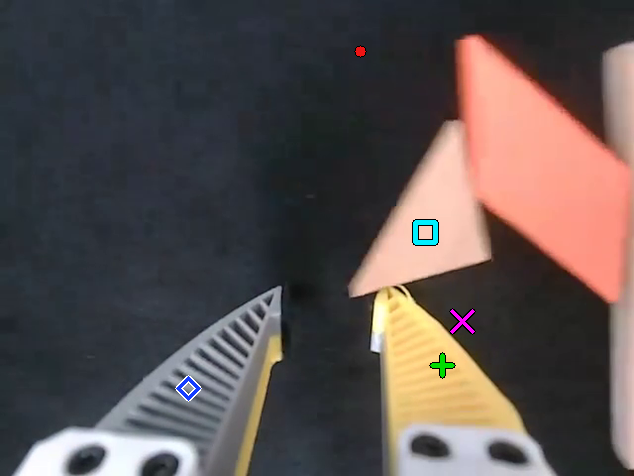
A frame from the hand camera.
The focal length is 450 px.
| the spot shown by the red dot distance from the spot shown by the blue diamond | 7.8 cm |
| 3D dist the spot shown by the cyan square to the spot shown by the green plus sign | 3.4 cm |
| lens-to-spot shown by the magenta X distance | 12.2 cm |
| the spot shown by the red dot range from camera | 9.8 cm |
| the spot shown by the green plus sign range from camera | 9.4 cm |
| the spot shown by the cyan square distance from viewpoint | 11.3 cm |
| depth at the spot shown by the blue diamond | 8.9 cm |
